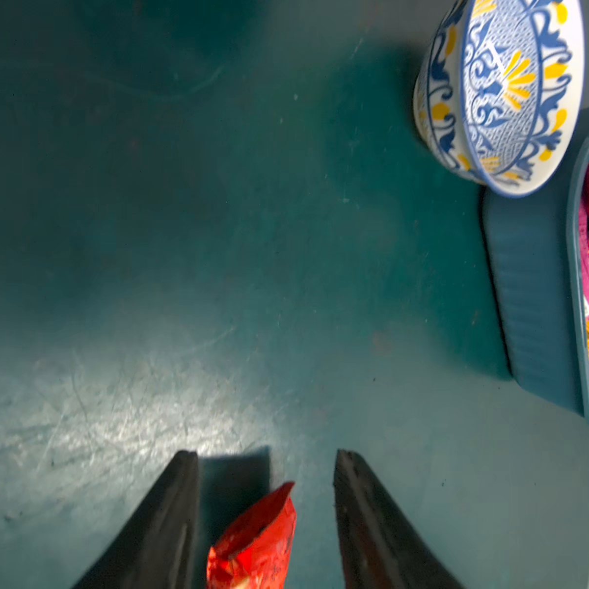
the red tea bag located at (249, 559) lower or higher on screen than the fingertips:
lower
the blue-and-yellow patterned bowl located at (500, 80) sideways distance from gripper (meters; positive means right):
0.144
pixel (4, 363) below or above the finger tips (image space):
above
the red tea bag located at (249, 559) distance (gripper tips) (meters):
0.096
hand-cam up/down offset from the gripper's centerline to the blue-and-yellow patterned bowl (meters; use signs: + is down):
-0.103
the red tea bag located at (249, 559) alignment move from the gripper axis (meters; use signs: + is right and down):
-0.010, 0.092
